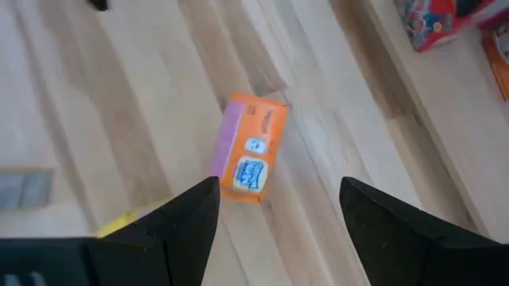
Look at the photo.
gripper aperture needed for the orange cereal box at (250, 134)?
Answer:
approximately 4.1 centimeters
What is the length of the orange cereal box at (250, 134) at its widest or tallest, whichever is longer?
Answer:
approximately 6.9 centimeters
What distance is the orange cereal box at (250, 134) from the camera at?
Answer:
approximately 17.2 centimeters
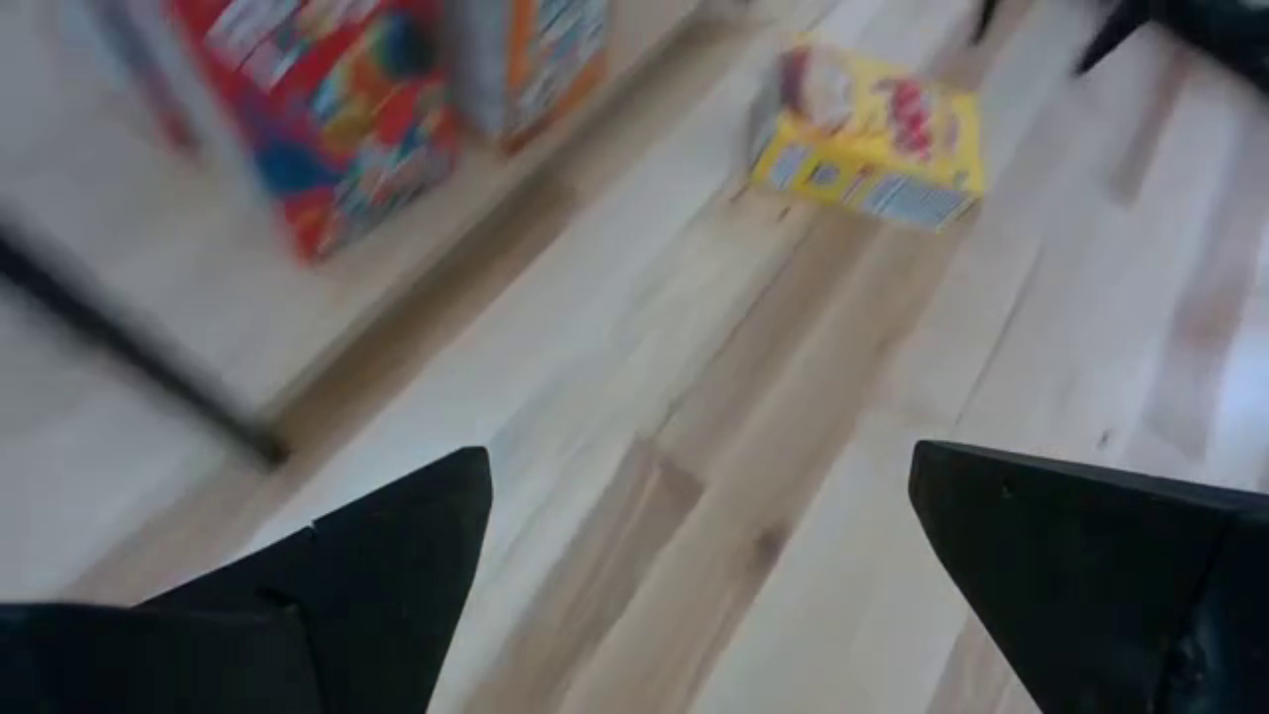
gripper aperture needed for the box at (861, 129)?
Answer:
approximately 8.3 centimeters
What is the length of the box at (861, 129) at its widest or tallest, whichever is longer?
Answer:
approximately 13.2 centimeters
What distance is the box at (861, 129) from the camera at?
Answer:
approximately 33.8 centimeters
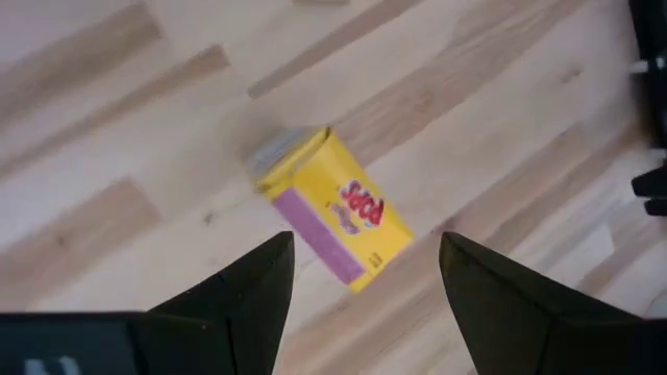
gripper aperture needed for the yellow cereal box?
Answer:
approximately 3.8 centimeters
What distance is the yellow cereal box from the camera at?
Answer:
approximately 14.0 centimeters
